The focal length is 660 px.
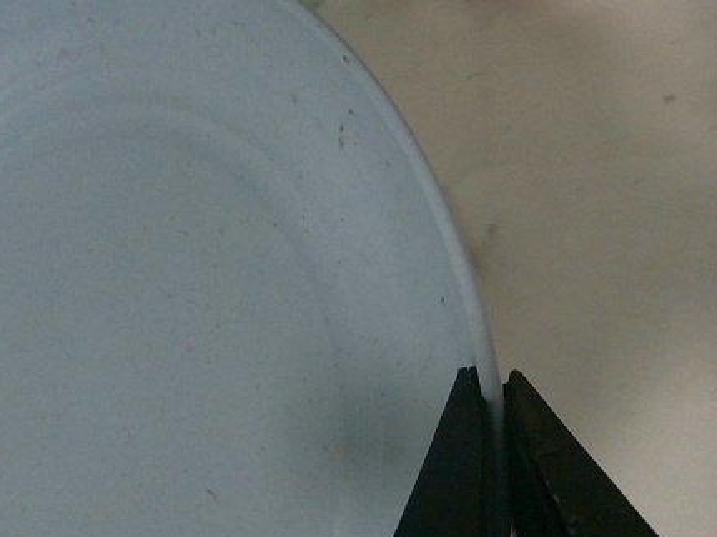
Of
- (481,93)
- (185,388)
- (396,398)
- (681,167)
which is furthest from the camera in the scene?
(481,93)

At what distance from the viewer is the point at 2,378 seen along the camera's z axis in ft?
0.53

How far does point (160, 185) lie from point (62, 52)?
44 mm

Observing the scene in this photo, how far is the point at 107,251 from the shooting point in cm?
15.4

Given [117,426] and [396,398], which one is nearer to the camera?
[396,398]

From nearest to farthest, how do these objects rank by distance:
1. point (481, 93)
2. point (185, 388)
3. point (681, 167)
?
point (185, 388), point (681, 167), point (481, 93)

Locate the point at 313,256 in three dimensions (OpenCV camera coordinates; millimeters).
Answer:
(-9, -2, 132)

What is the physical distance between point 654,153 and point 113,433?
0.606 feet

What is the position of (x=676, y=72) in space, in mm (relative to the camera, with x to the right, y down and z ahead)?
(112, -69, 222)

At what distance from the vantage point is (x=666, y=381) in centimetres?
20.0

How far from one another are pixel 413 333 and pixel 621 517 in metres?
0.05

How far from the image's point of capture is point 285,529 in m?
0.13

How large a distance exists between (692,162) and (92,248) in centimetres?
18.3

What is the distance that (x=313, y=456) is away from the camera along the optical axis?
5.07 inches

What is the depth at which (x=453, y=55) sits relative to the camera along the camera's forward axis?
264 mm

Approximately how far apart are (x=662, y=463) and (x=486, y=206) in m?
0.10

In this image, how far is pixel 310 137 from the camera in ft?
0.42

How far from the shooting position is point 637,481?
0.653 ft

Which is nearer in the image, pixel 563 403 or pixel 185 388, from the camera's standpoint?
pixel 185 388

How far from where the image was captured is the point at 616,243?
0.710ft

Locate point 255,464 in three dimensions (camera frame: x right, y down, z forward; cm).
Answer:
(-2.0, 3.8, 13.3)

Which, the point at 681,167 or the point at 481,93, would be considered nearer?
the point at 681,167

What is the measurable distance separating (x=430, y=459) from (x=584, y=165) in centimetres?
17.6
